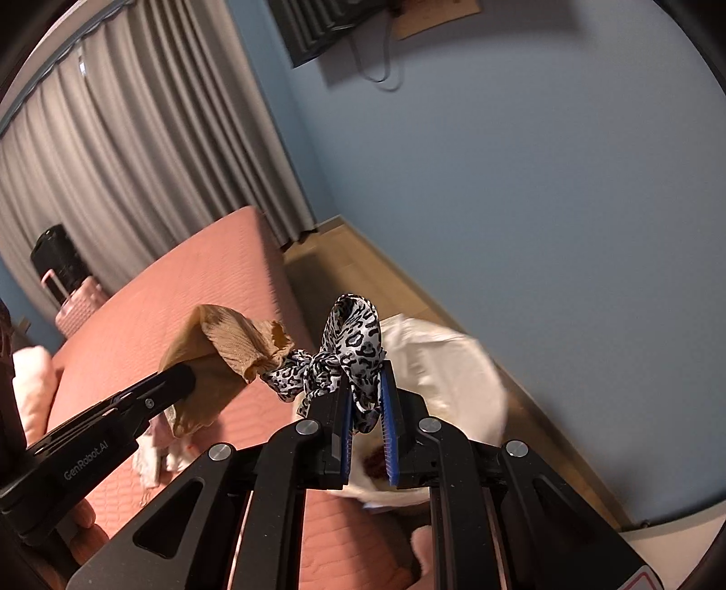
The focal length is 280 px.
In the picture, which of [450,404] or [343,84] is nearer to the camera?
[450,404]

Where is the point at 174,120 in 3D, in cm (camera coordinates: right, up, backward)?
(-108.0, 104.7, -107.0)

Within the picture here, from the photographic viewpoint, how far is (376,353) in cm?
11.2

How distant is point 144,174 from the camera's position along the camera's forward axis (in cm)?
116.8

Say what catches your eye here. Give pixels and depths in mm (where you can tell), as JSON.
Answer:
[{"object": "leopard-print scarf", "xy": [350, 350], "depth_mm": 113}, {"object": "pink suitcase", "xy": [75, 304]}, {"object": "pink pillow", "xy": [29, 390]}, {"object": "white bag", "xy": [453, 363], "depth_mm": 378}]

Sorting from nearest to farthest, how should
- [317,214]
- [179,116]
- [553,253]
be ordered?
[553,253] → [179,116] → [317,214]

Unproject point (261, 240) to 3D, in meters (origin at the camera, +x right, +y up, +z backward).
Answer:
(-0.329, 0.206, -0.848)

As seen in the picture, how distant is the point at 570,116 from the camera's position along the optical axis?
23.8 centimetres

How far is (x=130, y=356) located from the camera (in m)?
0.582

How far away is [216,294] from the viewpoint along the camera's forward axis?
652mm

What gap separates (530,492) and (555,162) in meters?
0.452

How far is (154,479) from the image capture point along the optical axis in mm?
287

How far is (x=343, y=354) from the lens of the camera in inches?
4.48

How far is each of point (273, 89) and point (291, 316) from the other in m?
1.451

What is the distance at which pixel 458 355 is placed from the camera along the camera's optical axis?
36.1cm

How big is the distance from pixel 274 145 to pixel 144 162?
0.828 m

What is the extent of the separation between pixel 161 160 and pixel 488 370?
1.877 m

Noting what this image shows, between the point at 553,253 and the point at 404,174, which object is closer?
the point at 553,253
